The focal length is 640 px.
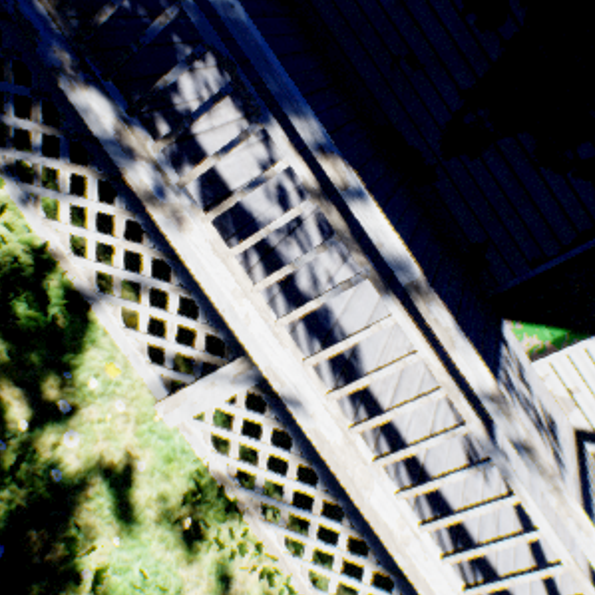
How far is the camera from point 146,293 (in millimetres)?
4232

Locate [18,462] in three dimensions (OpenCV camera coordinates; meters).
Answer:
(-1.49, 0.86, 3.48)

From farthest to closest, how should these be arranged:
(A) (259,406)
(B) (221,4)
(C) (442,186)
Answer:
1. (C) (442,186)
2. (A) (259,406)
3. (B) (221,4)

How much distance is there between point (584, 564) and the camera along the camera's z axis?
6.76m

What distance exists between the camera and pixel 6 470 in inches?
136

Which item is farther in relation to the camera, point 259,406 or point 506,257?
point 506,257

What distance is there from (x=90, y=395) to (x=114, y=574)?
104cm

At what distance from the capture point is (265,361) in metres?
3.88

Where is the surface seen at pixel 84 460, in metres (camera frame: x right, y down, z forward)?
(-1.26, 0.94, 3.86)

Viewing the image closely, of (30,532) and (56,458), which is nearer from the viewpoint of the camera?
(30,532)

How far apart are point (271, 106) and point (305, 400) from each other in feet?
10.1

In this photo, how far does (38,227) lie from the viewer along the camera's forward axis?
4269mm

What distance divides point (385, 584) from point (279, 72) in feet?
14.5

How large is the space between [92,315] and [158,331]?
58 cm

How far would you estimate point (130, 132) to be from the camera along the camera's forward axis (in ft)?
12.3

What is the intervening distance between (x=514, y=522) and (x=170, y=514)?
324 centimetres

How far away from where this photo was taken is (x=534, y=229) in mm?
8048

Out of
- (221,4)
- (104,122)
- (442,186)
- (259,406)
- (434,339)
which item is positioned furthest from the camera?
(442,186)

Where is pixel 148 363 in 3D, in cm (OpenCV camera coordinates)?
(-103, 43, 444)

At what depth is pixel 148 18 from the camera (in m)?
4.73

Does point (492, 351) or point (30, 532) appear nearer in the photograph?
point (30, 532)

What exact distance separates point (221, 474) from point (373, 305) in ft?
6.38

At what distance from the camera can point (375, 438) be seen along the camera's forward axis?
459 cm
